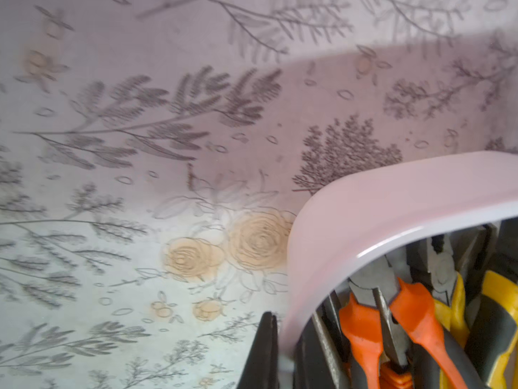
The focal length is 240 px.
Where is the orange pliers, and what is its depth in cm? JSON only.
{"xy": [379, 331], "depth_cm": 11.4}
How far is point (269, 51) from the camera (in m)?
0.10
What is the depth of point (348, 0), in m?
0.10
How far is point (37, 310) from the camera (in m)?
0.13
